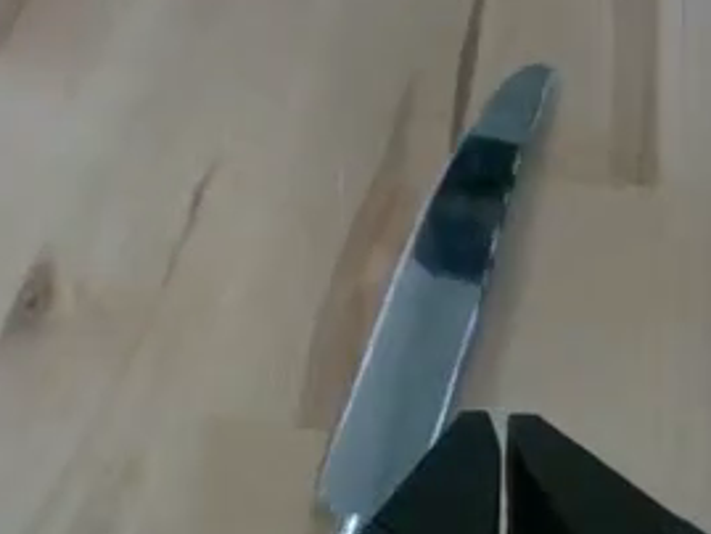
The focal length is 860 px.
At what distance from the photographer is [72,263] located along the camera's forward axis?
0.188 m

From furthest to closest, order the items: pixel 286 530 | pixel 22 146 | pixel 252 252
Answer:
pixel 22 146, pixel 252 252, pixel 286 530

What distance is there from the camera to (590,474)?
83 millimetres

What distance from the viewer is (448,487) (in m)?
0.080

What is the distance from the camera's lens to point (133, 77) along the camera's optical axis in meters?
0.217

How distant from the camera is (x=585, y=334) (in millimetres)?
166

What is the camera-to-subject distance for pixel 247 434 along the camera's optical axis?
162 mm

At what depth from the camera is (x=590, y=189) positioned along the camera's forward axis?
18.4 cm

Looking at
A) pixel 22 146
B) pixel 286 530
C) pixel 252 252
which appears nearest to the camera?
pixel 286 530

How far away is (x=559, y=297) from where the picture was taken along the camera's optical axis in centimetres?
17.1

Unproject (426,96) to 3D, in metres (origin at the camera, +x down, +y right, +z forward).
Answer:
(-0.040, 0.017, 0.203)

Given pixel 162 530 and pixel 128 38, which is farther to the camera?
pixel 128 38

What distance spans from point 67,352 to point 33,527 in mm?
35

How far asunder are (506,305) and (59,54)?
132mm

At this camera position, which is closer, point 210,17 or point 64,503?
point 64,503

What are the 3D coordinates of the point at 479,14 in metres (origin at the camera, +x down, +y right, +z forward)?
(-0.063, 0.032, 0.216)

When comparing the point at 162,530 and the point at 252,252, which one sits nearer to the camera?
the point at 162,530

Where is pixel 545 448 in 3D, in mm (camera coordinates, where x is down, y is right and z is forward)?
(20, 21, 91)

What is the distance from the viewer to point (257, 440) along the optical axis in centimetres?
16.2

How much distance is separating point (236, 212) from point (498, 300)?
0.061 m

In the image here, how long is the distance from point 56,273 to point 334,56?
83 mm

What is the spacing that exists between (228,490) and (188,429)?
0.049 feet

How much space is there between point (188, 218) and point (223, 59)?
48mm
